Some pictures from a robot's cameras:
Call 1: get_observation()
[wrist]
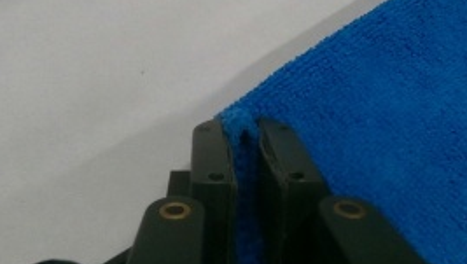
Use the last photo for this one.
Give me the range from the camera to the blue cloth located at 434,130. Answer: ~4.4 in
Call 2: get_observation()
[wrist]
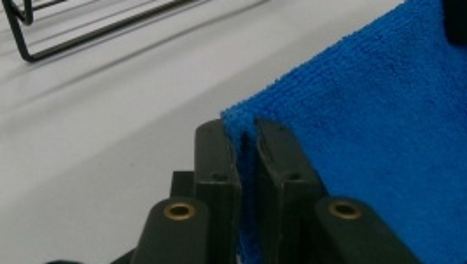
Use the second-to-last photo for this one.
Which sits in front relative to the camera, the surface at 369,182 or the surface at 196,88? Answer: The surface at 369,182
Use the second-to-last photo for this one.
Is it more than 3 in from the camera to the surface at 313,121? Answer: Yes
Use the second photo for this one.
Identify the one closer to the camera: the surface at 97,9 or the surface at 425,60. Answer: The surface at 425,60
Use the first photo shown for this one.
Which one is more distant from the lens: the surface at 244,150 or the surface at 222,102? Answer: The surface at 222,102
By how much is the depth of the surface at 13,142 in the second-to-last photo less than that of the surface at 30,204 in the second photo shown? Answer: 2.1 in
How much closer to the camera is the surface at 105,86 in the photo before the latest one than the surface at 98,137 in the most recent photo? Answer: 2.7 in
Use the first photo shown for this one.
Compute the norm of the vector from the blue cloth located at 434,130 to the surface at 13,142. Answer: ~4.7 in
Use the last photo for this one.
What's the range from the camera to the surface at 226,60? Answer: ~9.3 in
